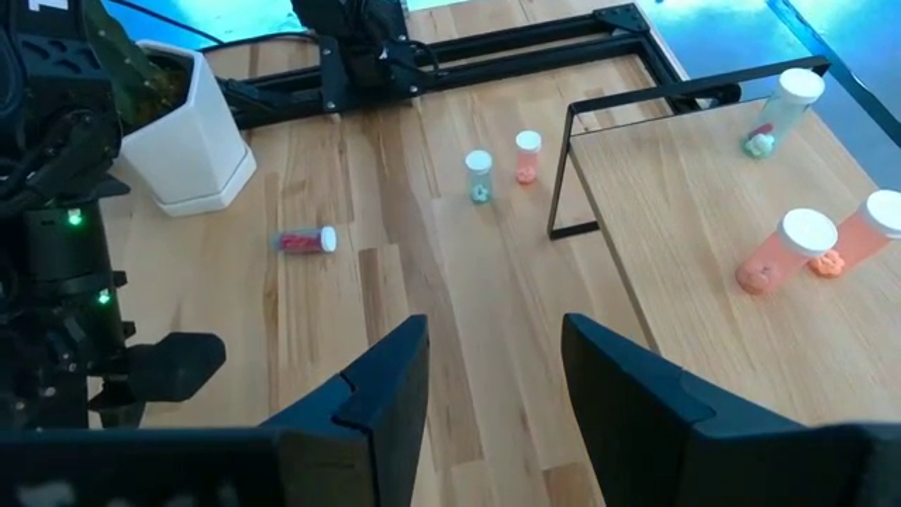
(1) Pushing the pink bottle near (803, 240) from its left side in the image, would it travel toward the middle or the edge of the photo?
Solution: The edge
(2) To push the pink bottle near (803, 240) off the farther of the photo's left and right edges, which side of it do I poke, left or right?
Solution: Right
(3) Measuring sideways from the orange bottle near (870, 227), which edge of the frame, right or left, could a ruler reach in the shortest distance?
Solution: Right
